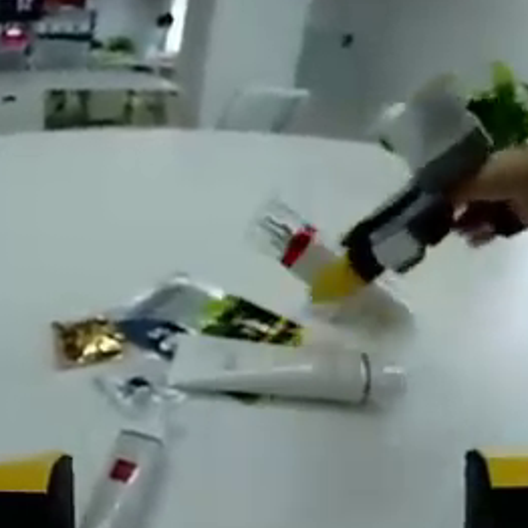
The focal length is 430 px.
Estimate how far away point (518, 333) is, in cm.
47.0
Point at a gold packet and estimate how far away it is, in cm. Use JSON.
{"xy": [91, 339], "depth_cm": 34.7}
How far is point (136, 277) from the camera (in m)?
0.449
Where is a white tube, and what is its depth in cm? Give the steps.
Pixel: (208, 363)
Opposite edges: (173, 360), (401, 380)
Apparent span = √((401 - 173)² + (380 - 360)²) = 229 px
Real span ≈ 18.7 cm
Depth = focal length × real span / apparent span = 430 × 18.7 / 229 = 35.1 cm
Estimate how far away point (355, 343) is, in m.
0.408
